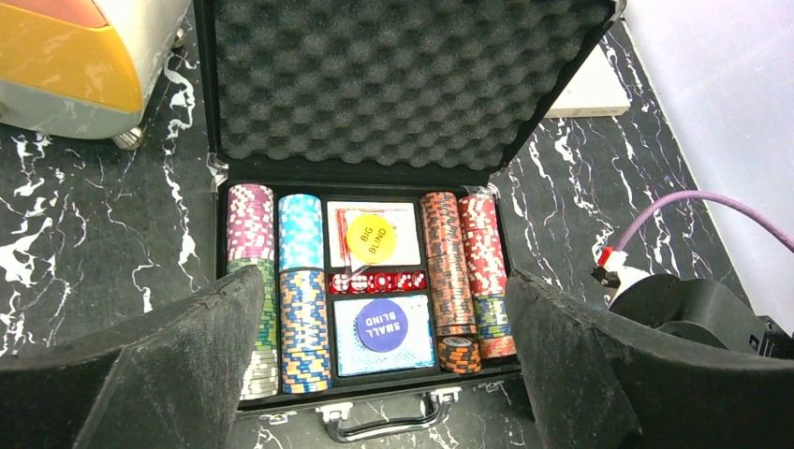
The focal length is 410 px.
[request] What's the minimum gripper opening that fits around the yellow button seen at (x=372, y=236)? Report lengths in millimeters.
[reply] 50 mm
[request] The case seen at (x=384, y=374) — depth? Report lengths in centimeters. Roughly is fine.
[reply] 36 cm
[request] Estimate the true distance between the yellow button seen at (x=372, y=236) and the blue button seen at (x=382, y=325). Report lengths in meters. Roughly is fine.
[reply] 0.08 m
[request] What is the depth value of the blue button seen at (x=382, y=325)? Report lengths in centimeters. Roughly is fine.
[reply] 36 cm
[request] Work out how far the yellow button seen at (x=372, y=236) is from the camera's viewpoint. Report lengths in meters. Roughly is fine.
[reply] 0.39 m
